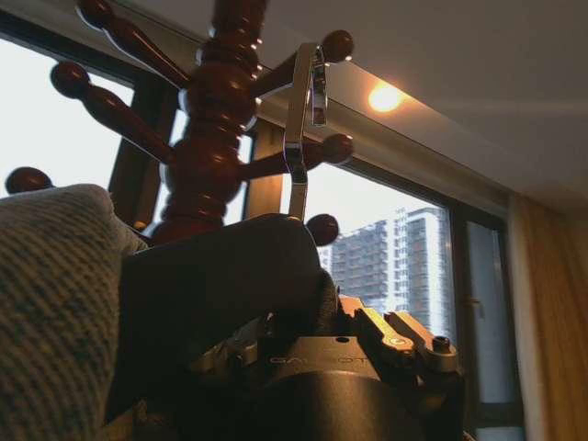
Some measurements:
The surface at [204, 85] lies at roughly 358 millimeters from the camera.
The image puts the surface at [256, 94] at a depth of 377 millimeters.
In camera coordinates, the surface at [169, 161] has a depth of 342 millimeters.
The range from the camera to the surface at [118, 108] is 300 millimeters.
The depth of the surface at [204, 150] is 341 millimeters.
